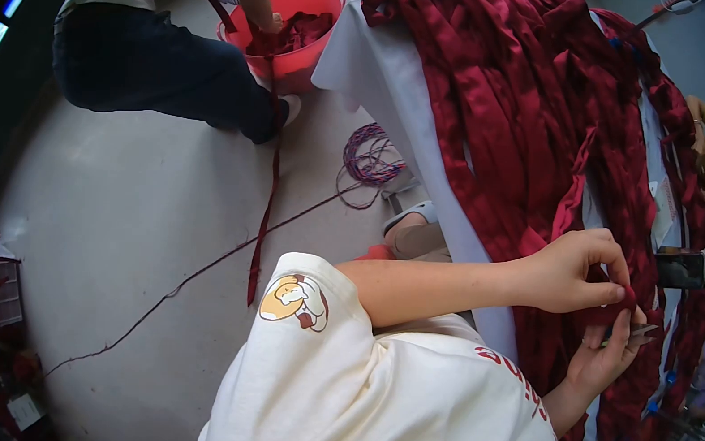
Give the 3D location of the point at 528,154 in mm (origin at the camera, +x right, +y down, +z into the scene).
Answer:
(206, -80, 270)

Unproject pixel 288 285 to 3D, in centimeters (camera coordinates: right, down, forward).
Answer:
(-4.6, 4.5, 18.9)

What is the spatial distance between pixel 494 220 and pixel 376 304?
18.9 centimetres

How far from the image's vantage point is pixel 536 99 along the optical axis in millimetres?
253

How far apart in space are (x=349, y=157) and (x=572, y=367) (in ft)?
3.326

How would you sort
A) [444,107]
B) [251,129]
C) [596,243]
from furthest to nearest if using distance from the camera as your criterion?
[251,129] > [444,107] > [596,243]

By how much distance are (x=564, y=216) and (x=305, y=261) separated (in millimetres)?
297

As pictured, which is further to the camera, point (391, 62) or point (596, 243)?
point (391, 62)

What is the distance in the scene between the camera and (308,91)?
1068mm

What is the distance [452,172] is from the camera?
0.326m

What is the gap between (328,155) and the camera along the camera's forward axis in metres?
1.093

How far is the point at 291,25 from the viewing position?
34.64 inches

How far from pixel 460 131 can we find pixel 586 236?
0.206 meters

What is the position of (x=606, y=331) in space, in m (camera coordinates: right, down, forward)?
(0.265, 0.114, 0.176)

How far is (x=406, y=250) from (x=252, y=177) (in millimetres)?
692

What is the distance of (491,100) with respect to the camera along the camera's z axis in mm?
278

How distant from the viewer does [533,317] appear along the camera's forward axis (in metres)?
0.303

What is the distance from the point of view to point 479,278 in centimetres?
21.6

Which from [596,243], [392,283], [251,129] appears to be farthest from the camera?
[251,129]

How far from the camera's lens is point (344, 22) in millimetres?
371

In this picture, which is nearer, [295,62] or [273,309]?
[273,309]

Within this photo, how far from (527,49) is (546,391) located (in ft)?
1.677

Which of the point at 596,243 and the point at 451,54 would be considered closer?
the point at 596,243
